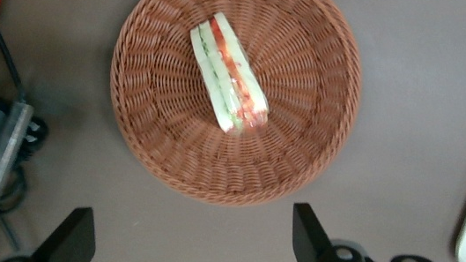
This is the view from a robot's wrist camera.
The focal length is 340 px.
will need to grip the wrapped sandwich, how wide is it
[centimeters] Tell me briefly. 5.1 cm or so.
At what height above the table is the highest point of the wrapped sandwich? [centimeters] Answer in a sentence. Its top is 12.7 cm up.
